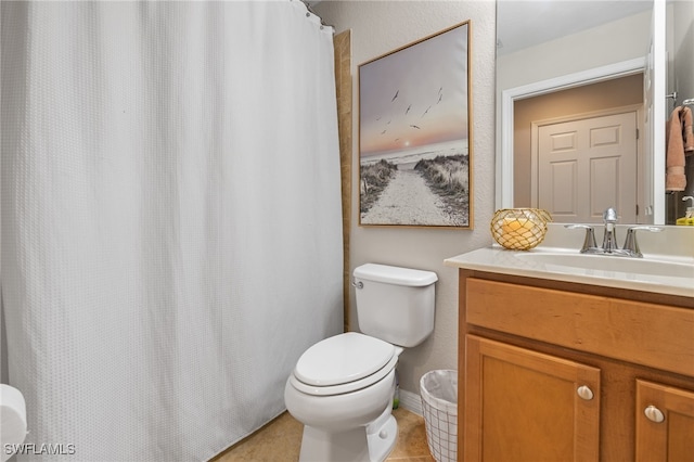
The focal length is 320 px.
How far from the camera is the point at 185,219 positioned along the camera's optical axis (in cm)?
120

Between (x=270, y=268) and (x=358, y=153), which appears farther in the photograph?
(x=358, y=153)

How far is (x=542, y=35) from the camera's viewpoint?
1258 mm

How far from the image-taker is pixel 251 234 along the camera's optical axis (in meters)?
1.40

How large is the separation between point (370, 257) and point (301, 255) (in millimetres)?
385

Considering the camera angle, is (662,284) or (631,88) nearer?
(662,284)

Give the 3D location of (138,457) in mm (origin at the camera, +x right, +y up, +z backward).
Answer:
(-709, -768, -1081)

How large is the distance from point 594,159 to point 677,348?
2.46 ft

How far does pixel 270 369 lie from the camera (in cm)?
150

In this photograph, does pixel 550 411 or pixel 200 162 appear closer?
pixel 550 411

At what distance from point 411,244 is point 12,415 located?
1.41 metres

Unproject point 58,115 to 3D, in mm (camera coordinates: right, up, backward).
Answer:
(-818, 327, -901)

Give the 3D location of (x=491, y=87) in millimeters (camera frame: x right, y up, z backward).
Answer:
(613, 609, -1349)

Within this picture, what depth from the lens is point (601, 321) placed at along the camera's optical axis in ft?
2.44

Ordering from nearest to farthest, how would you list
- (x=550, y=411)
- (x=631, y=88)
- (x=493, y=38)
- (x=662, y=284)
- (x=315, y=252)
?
1. (x=662, y=284)
2. (x=550, y=411)
3. (x=631, y=88)
4. (x=493, y=38)
5. (x=315, y=252)

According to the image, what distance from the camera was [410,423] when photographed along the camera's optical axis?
153 centimetres

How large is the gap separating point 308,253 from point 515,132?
1101 mm

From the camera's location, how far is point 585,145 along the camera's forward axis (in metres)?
1.18

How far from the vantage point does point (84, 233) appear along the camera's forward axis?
95 cm

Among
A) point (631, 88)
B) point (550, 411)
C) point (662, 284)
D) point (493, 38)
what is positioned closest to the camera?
point (662, 284)

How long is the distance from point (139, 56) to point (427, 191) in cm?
125

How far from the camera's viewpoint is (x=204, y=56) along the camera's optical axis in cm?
125

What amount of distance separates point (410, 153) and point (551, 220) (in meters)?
0.68
